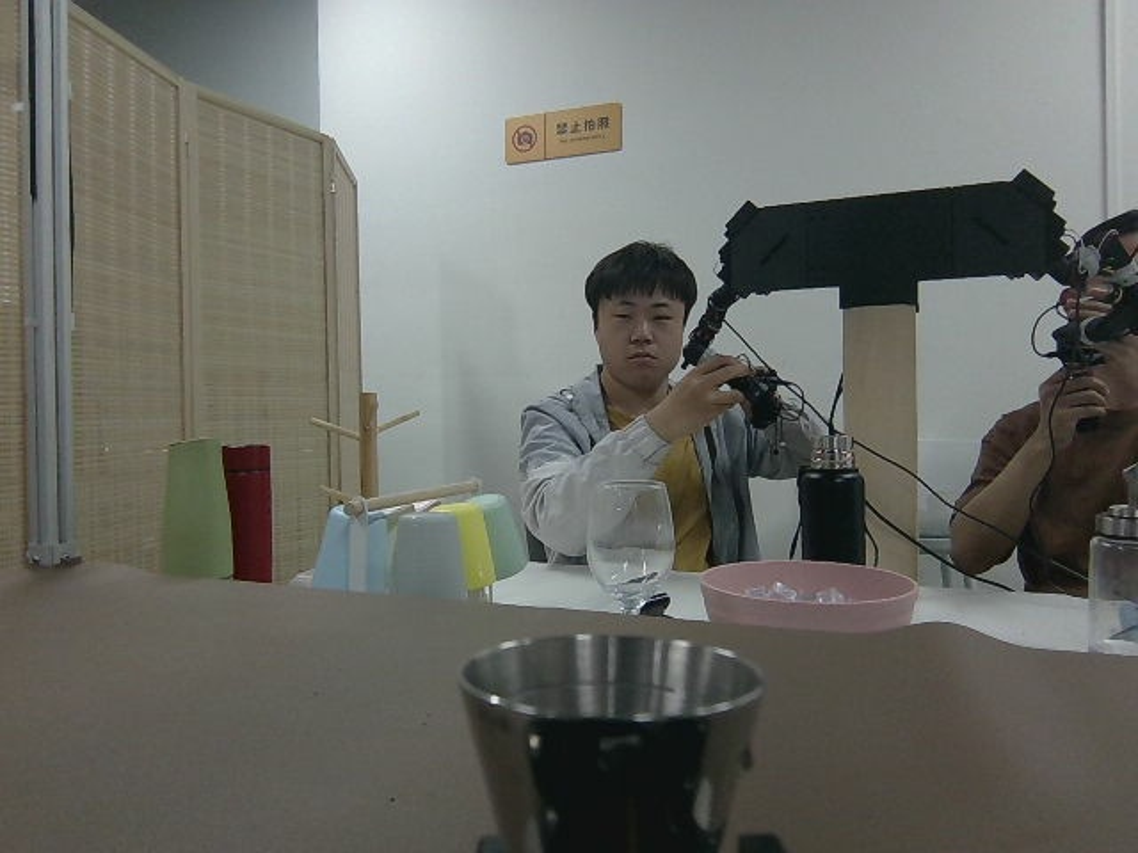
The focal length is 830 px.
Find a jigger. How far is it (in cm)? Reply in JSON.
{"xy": [614, 738], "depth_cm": 16.5}
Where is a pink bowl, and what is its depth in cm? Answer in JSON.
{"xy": [879, 603], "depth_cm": 68.9}
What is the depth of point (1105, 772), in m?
0.345
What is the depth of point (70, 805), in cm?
33.1
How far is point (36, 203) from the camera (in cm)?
82.0
